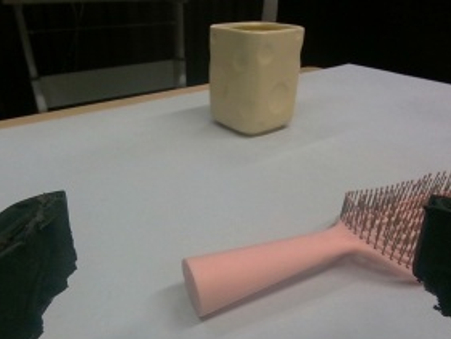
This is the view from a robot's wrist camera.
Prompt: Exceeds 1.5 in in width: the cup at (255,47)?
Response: Yes

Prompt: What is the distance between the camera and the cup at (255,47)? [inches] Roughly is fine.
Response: 14 in

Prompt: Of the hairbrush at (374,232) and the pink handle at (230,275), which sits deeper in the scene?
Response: The hairbrush

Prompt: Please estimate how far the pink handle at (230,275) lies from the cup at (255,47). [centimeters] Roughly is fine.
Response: 25 cm

